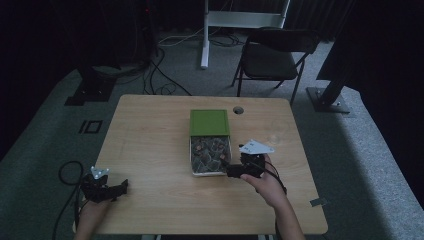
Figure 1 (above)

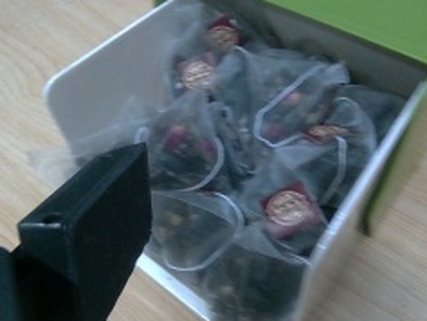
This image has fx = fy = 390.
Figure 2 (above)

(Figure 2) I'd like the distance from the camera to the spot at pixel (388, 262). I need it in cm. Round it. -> 22 centimetres
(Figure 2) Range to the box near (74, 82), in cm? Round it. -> 18 centimetres
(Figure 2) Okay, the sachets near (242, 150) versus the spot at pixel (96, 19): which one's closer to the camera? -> The sachets near (242, 150)
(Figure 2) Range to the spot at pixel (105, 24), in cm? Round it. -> 42 centimetres
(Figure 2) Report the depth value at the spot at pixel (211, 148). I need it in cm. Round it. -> 18 centimetres
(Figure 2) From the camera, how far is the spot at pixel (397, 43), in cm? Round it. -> 14 centimetres
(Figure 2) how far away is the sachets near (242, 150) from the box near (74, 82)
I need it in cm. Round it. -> 8 centimetres
